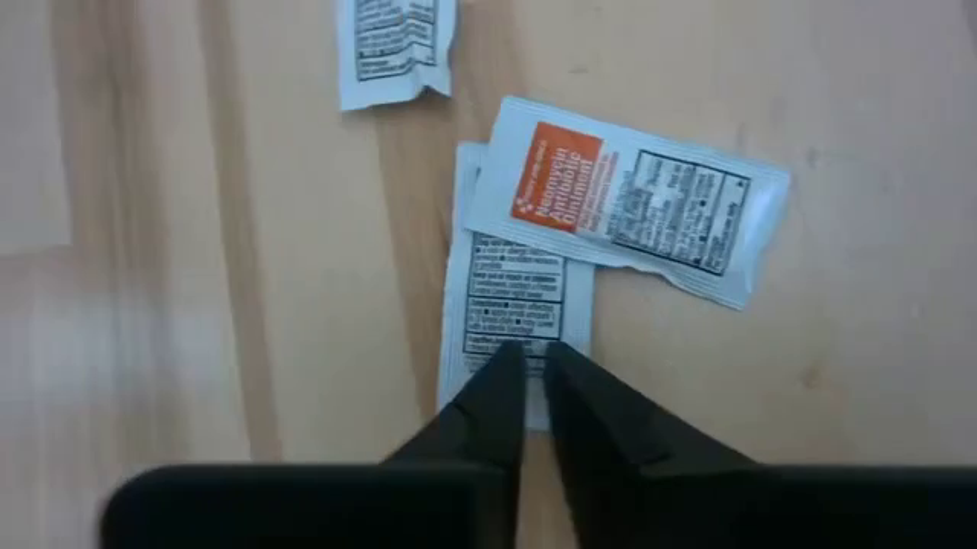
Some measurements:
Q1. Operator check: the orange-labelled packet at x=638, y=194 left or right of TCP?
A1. right

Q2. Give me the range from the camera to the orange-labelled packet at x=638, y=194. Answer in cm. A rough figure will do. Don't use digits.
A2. nine centimetres

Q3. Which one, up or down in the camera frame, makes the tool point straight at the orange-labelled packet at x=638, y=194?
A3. up

